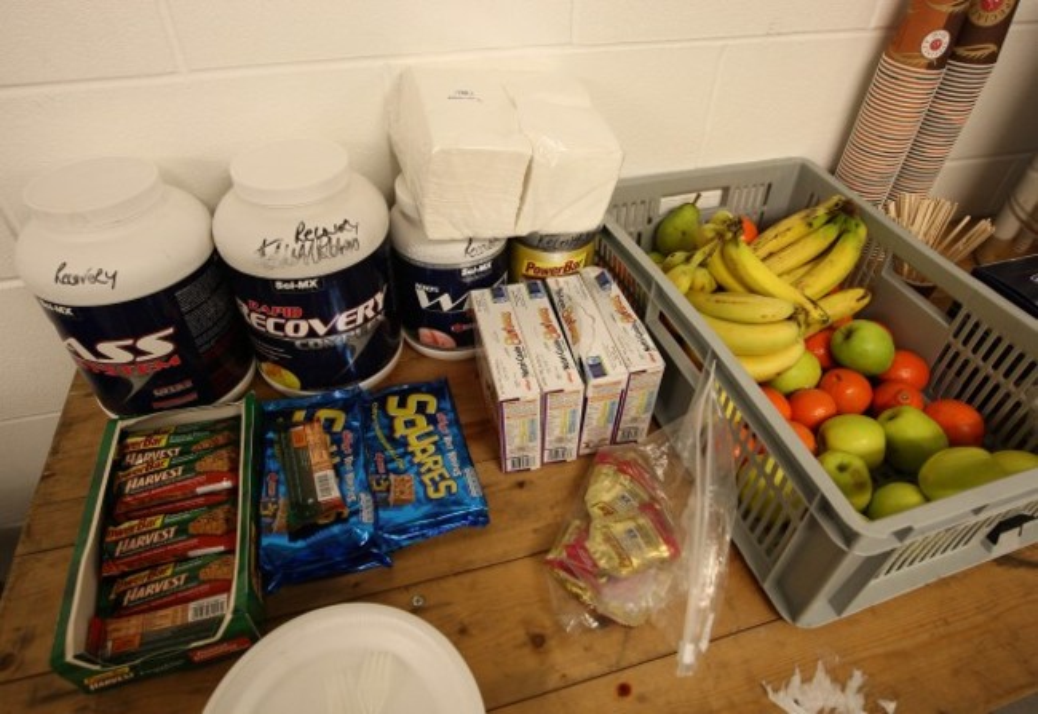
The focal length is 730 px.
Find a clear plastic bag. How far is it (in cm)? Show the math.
Position in the image: (652, 532)
Edge pixels: (617, 622), (709, 366)
Apparent size = √((709 - 617)² + (622 - 366)²) = 272 px
Physical size ≈ 24.9 cm
Depth = focal length × physical size / apparent size = 730 × 24.9 / 272 = 66.8 cm
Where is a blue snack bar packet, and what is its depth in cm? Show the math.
Position in the image: (334, 529)
Edge pixels: (313, 579), (321, 393)
Apparent size = √((321 - 313)² + (579 - 393)²) = 186 px
Physical size ≈ 16.6 cm
Depth = focal length × physical size / apparent size = 730 × 16.6 / 186 = 65.2 cm
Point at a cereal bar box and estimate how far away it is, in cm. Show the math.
Position in the image: (163, 551)
Edge pixels: (115, 686), (221, 404)
Apparent size = √((221 - 115)² + (686 - 404)²) = 301 px
Physical size ≈ 25.1 cm
Depth = focal length × physical size / apparent size = 730 × 25.1 / 301 = 60.9 cm
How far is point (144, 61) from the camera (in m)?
0.697
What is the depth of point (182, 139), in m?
0.753
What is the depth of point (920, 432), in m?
0.731
